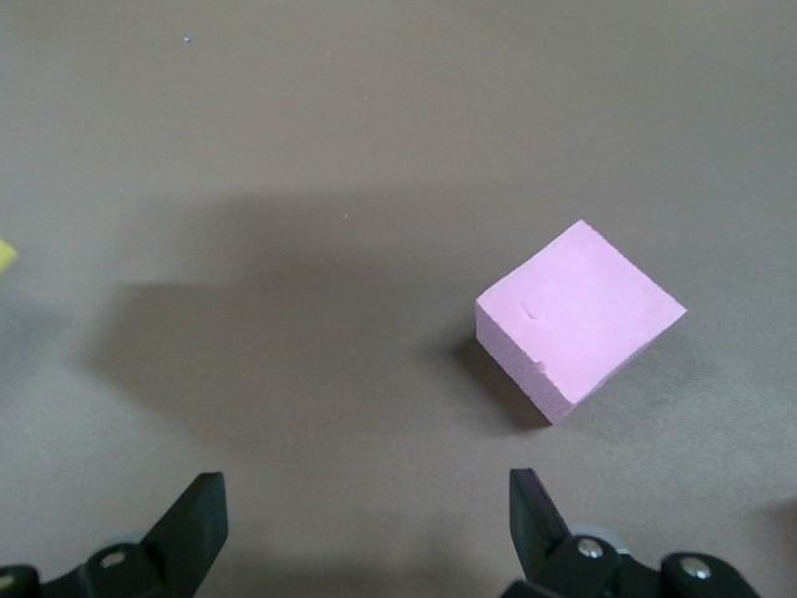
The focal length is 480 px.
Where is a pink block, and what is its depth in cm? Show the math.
Location: (565, 318)
Edges: (527, 261), (619, 368)
Apparent size = sqrt((619 - 527)^2 + (368 - 261)^2) = 141 px
Actual size ≈ 5.9 cm
Depth = focal length * actual size / apparent size = 480 * 5.9 / 141 = 20.1 cm
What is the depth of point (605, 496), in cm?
22.7
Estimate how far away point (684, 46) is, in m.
0.319
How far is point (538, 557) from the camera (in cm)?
11.7
